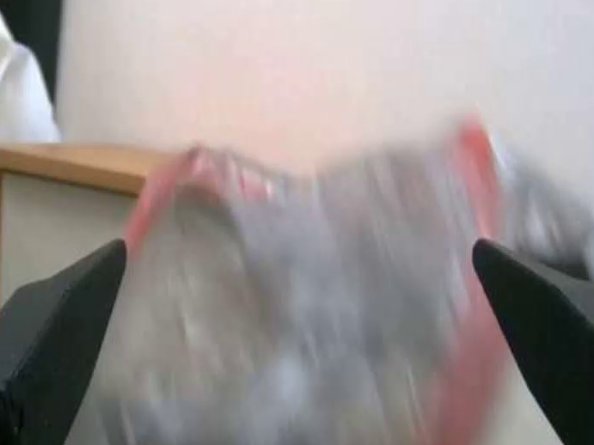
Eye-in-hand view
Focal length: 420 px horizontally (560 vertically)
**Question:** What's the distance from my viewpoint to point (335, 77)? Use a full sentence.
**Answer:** From the viewpoint of this photo, point (335, 77) is 0.689m away.

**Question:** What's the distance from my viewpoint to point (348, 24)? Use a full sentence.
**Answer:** From the viewpoint of this photo, point (348, 24) is 0.682m away.

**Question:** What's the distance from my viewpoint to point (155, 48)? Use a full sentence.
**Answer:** From the viewpoint of this photo, point (155, 48) is 0.664m away.

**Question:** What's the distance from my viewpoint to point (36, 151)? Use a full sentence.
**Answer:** From the viewpoint of this photo, point (36, 151) is 0.360m away.

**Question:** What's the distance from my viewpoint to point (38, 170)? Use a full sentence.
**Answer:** From the viewpoint of this photo, point (38, 170) is 0.335m away.

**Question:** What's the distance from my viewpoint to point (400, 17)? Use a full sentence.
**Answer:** From the viewpoint of this photo, point (400, 17) is 0.686m away.

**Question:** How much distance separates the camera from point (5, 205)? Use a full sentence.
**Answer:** The distance from the camera to point (5, 205) is 0.349m.

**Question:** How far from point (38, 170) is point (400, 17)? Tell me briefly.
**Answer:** Straight-line distance, point (400, 17) to point (38, 170): 0.558m.

